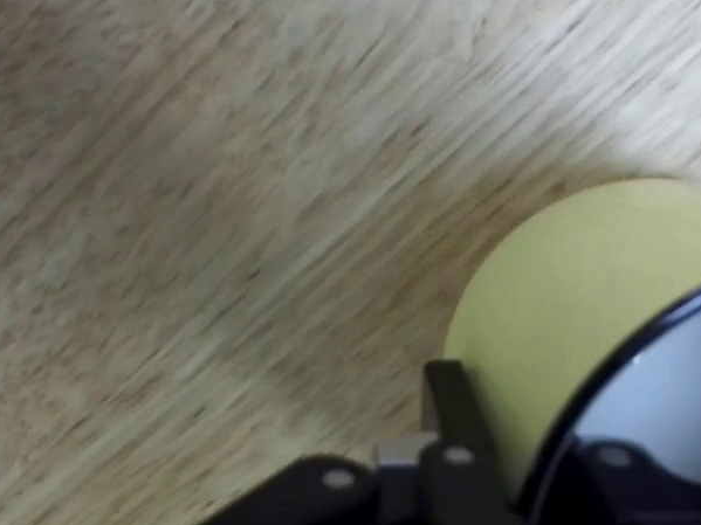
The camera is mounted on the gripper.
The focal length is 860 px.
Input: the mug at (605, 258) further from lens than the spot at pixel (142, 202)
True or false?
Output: false
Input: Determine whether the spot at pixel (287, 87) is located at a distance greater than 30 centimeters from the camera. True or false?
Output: false
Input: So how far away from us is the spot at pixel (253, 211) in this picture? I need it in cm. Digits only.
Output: 19.8
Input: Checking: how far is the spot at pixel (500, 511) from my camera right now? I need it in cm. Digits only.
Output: 10.6
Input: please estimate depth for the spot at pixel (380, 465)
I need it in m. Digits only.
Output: 0.134
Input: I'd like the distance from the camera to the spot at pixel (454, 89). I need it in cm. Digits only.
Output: 19.3
